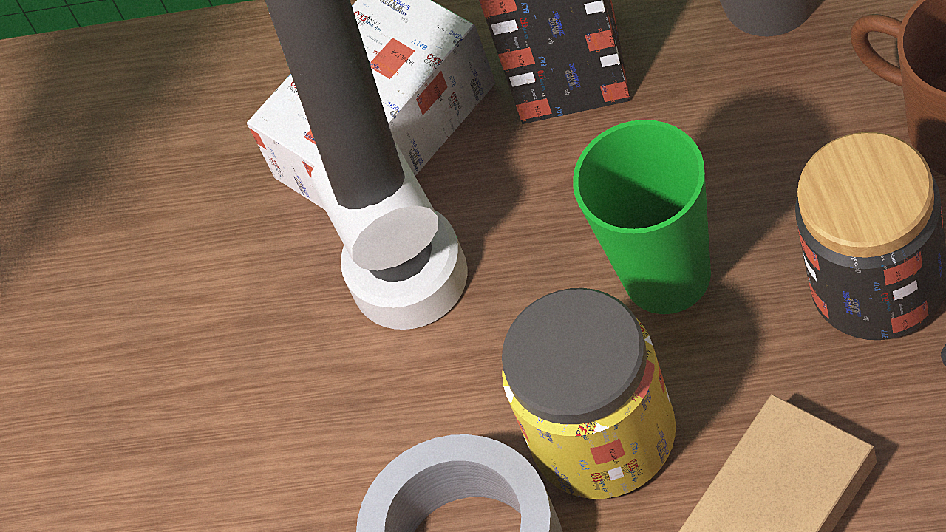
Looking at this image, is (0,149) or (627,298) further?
(0,149)

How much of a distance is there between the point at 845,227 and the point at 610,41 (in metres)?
0.215

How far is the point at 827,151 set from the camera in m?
1.462

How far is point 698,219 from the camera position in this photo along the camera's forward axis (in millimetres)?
1481

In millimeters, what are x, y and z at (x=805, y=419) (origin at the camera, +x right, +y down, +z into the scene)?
(182, 84, 1480)

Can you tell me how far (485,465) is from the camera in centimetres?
147.8

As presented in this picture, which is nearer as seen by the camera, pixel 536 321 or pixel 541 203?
pixel 536 321

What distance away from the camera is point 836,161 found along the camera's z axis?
145.7cm

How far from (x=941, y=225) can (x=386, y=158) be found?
303 millimetres

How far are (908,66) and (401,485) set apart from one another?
0.365 meters

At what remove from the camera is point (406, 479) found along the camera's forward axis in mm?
1483

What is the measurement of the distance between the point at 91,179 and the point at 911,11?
52.2 cm

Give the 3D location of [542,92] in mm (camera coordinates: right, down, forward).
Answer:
(42, -104, 1615)

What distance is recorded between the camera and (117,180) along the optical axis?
5.521 ft

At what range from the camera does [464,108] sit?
1645 mm

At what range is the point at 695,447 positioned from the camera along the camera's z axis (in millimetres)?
1510

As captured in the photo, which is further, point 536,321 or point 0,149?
point 0,149
